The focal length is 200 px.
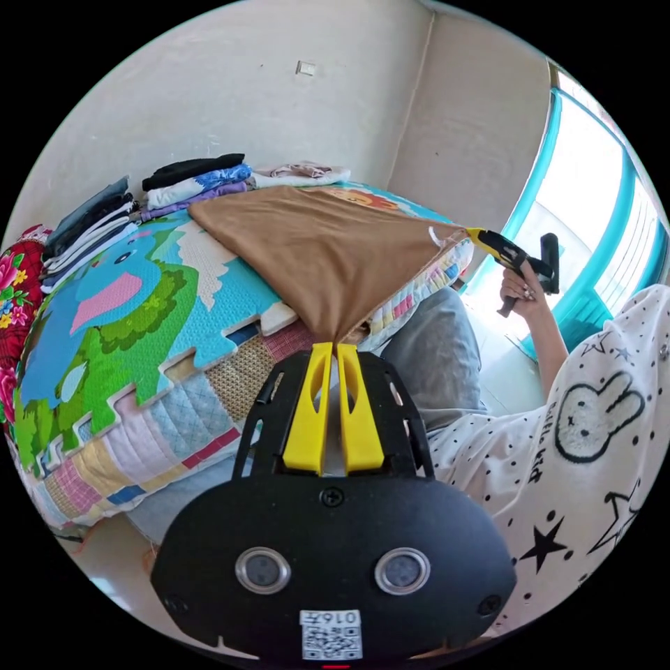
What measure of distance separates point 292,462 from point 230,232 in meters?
0.41

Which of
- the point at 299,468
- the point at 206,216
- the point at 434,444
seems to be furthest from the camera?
the point at 206,216

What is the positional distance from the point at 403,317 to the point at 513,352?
170.9 cm

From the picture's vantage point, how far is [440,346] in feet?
1.45

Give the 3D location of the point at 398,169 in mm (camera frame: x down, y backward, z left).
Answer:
(-1589, -1354, -570)

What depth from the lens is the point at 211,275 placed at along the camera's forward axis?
0.820 feet

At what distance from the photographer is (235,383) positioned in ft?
0.67

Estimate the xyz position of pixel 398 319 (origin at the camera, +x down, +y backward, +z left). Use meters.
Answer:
(-0.045, -0.400, -0.129)

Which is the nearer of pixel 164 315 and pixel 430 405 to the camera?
pixel 164 315

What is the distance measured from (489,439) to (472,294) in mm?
1935

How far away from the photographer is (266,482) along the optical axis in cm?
4.8

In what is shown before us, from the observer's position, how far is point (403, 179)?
4.551ft

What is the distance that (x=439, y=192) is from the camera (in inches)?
49.10

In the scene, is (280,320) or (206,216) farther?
(206,216)

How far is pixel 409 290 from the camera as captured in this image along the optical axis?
385 millimetres

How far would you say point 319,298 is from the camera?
24.2cm

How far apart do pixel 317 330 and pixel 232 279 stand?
5.80 inches

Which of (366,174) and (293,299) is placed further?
(366,174)

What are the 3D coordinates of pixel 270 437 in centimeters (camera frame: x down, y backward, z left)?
(3.6, -6.7, 2.5)

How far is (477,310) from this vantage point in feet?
5.22

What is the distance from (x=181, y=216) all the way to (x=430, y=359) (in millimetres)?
821

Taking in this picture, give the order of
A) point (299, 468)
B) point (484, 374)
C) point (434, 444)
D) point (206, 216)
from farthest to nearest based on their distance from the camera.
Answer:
point (484, 374), point (206, 216), point (434, 444), point (299, 468)

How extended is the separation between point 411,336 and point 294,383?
1.464 feet
